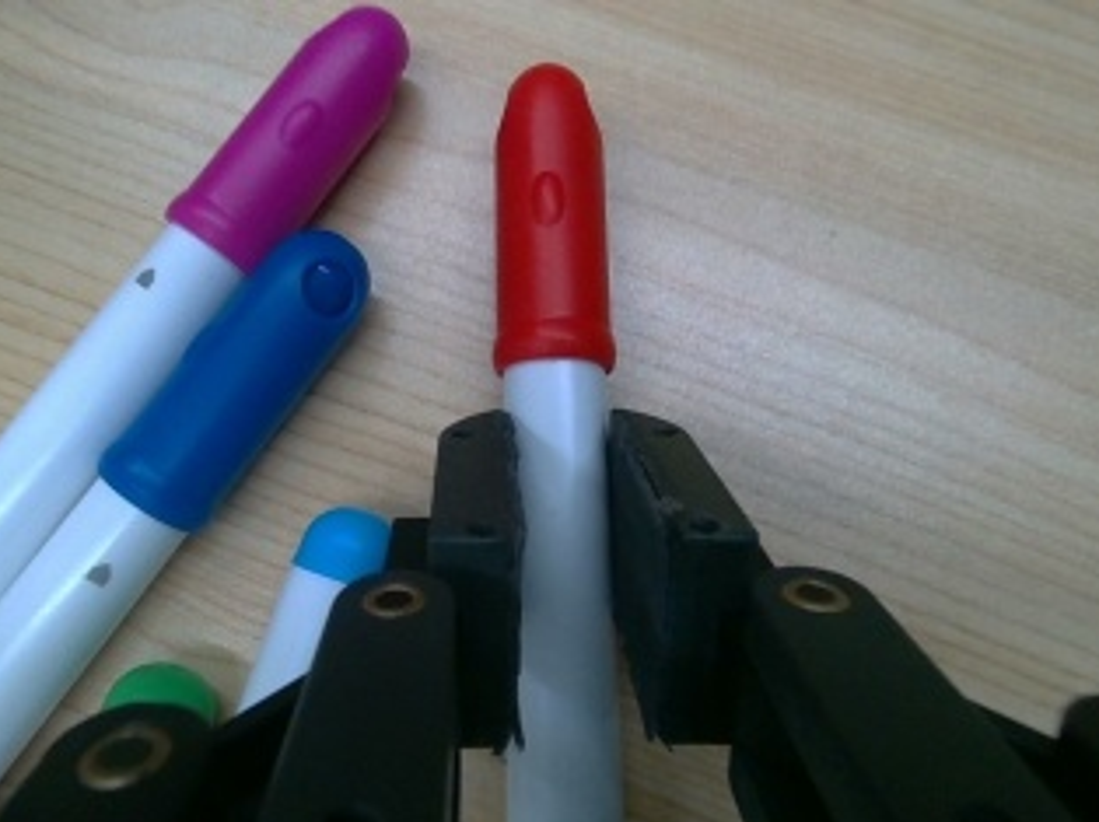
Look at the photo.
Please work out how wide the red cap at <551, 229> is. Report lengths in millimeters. 13
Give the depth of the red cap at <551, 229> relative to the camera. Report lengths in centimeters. 9.1
